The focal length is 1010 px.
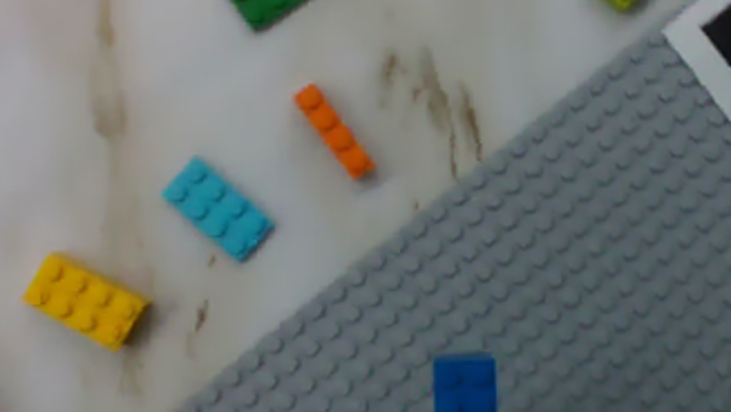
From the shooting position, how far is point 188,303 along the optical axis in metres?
0.322

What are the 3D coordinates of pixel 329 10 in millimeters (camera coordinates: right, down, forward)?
(-11, -61, 316)

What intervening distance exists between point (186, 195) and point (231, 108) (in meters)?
0.030

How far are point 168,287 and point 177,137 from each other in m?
0.046

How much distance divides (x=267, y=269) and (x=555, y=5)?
0.122 metres

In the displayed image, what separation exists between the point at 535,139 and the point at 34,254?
0.157m

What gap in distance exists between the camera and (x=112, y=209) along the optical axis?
32.2 centimetres

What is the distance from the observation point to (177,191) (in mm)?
316

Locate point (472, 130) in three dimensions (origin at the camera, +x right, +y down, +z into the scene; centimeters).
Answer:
(3.4, -2.4, 31.5)

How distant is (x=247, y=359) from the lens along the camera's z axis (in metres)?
0.319

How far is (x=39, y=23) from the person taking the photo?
0.320 metres

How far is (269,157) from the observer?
31.9 centimetres

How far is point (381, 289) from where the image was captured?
0.317m

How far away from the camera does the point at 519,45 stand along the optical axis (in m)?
0.313

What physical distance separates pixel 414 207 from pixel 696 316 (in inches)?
3.77

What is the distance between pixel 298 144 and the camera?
0.318 m

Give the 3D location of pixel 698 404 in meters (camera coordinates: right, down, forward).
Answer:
(0.105, 0.063, 0.313)

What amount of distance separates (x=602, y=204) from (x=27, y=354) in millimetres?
182
